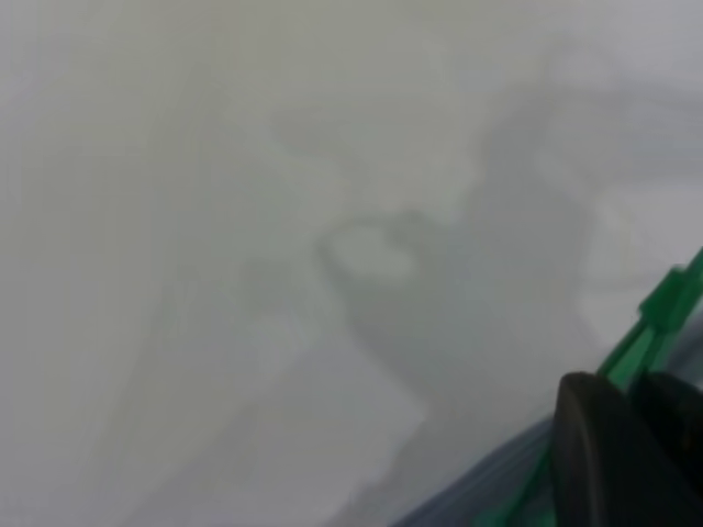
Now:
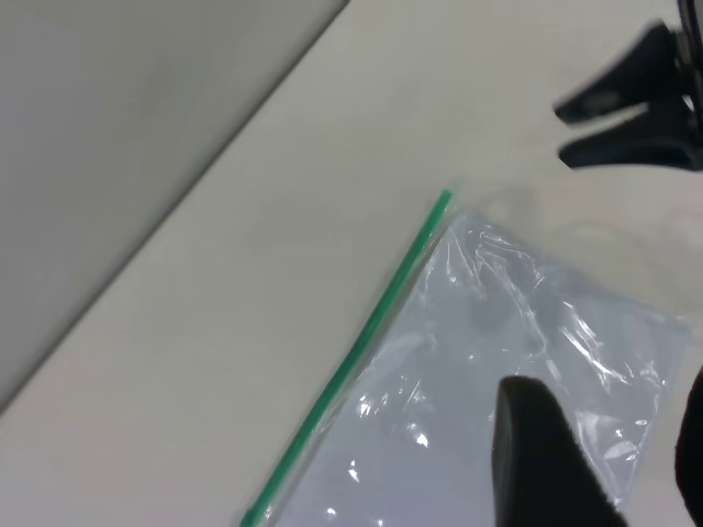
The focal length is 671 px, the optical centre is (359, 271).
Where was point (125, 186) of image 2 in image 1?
out of view
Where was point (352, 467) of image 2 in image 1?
out of view
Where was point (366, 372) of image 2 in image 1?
out of view
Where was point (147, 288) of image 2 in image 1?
out of view
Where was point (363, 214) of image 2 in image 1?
[57, 246]
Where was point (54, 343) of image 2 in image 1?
out of view
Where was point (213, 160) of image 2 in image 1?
out of view
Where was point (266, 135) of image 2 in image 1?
out of view
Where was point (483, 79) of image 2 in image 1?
out of view
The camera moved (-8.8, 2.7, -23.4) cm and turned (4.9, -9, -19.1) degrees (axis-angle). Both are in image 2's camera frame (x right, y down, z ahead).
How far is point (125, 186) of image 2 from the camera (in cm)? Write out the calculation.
In image 1: out of view, so can't triangulate
Depth by eye ≈ 52.0 cm
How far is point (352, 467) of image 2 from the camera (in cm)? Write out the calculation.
In image 1: out of view, so can't triangulate
Depth by eye ≈ 49.1 cm
